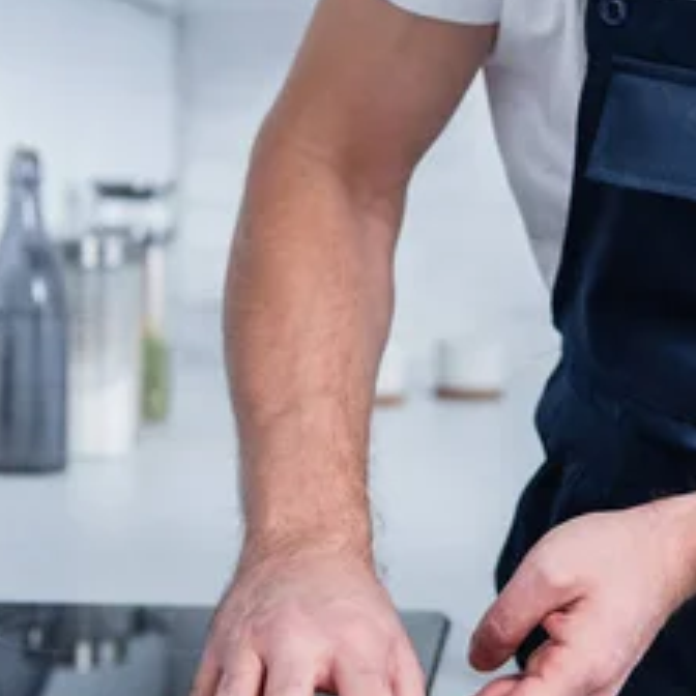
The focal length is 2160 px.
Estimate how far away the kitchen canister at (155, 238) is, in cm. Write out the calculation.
Edge pixels: (144, 181), (144, 423)
Actual span ≈ 28.1 cm
Apparent span = 423 − 181 = 242 px
Depth = focal length × actual span / apparent span = 2160 × 28.1 / 242 = 250.8 cm
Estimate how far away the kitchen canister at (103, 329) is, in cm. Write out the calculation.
Edge pixels: (103, 228), (110, 457)
Actual span ≈ 23.8 cm
Apparent span = √((110 − 103)² + (457 − 228)²) = 229 px
Depth = focal length × actual span / apparent span = 2160 × 23.8 / 229 = 224.5 cm
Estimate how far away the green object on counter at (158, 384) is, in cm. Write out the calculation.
Edge pixels: (157, 334), (156, 424)
Actual span ≈ 10.7 cm
Apparent span = √((157 − 156)² + (424 − 334)²) = 90 px
Depth = focal length × actual span / apparent span = 2160 × 10.7 / 90 = 256.8 cm
